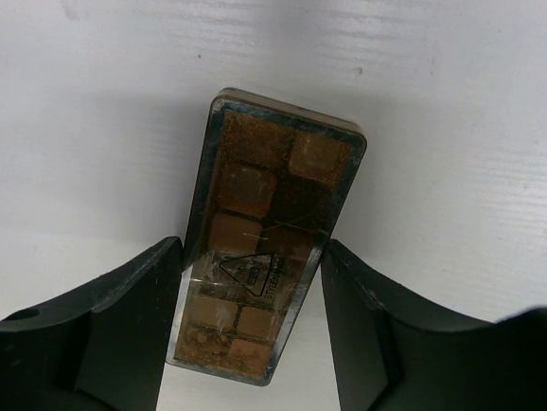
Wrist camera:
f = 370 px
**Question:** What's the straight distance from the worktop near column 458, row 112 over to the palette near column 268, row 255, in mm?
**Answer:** 81 mm

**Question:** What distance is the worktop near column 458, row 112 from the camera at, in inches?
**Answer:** 4.8 in

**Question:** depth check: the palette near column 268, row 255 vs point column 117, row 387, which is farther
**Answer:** the palette near column 268, row 255

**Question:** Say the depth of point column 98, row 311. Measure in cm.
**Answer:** 7.5 cm

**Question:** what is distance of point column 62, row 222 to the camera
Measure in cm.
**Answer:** 14.7 cm

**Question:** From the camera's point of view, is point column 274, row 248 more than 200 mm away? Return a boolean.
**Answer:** false

